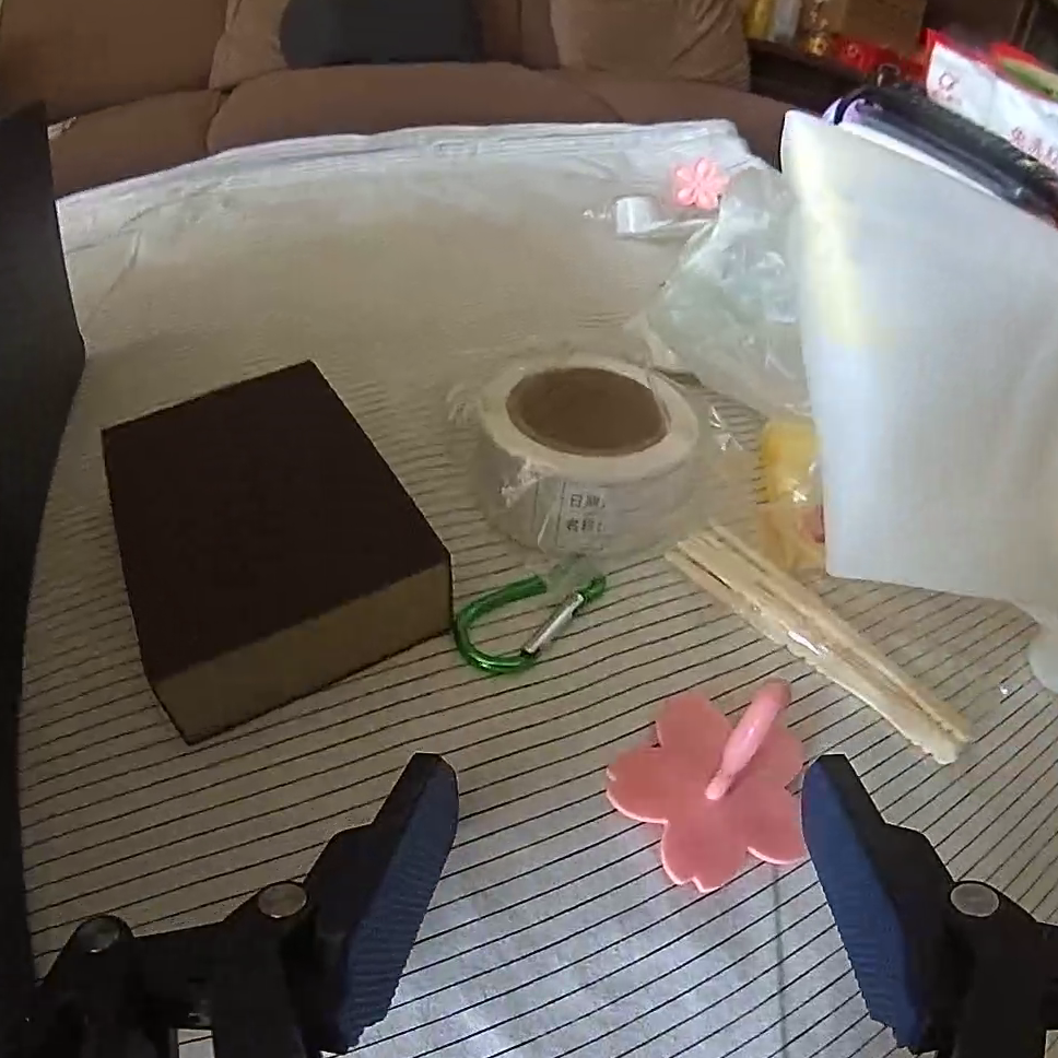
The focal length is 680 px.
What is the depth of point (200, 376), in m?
0.203
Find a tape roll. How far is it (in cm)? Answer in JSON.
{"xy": [588, 449], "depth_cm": 17.1}
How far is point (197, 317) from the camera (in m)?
0.230
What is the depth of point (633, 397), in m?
0.191
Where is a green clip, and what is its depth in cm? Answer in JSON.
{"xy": [527, 587], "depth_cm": 16.8}
